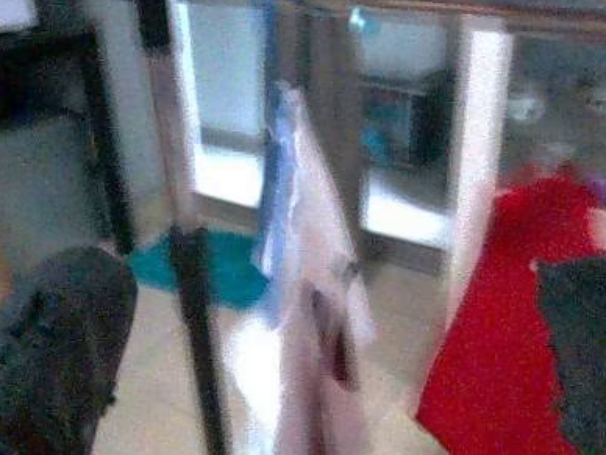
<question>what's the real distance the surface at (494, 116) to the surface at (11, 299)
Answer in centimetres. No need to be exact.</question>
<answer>approx. 98 cm</answer>
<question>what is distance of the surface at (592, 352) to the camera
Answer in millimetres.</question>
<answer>approx. 88 mm</answer>
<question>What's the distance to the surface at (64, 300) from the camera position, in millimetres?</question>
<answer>approx. 79 mm</answer>
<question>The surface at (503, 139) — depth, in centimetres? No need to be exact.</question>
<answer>approx. 106 cm</answer>
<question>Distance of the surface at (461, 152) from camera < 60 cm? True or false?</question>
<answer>false</answer>
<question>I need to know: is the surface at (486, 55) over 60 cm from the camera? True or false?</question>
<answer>true</answer>
